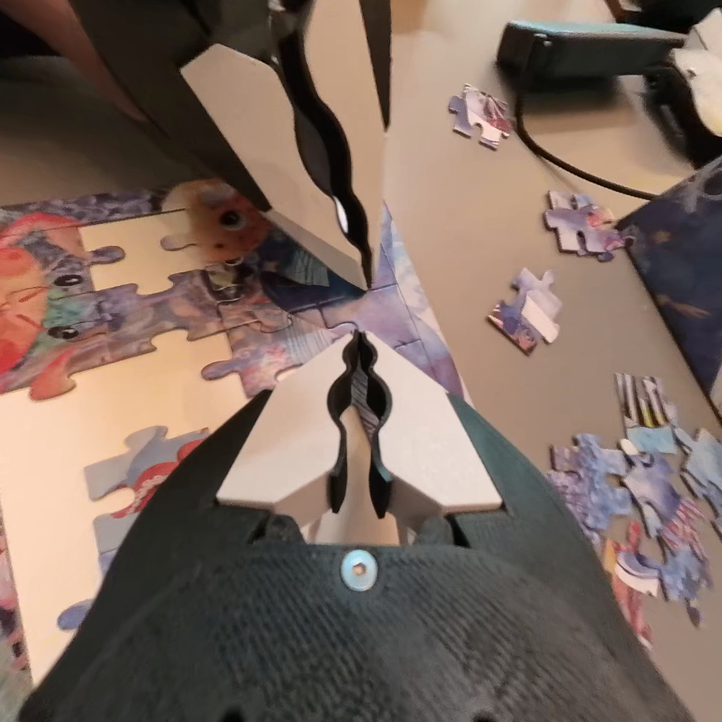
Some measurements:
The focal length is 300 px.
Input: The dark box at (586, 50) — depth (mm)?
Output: Seen from the camera, the dark box at (586, 50) lies at a depth of 201 mm.
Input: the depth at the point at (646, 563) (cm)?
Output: The depth of the point at (646, 563) is 16.3 cm.
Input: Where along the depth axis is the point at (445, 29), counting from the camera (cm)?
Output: Looking through the camera, the point at (445, 29) is about 23.2 cm away.
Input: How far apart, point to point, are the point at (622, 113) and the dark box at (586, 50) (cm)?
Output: The dark box at (586, 50) lies at a distance from the point at (622, 113) of about 9.1 cm.
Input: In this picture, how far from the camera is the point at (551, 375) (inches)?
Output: From the lens, the point at (551, 375) is about 7.1 in away.
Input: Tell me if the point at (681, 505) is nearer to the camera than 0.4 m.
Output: Yes
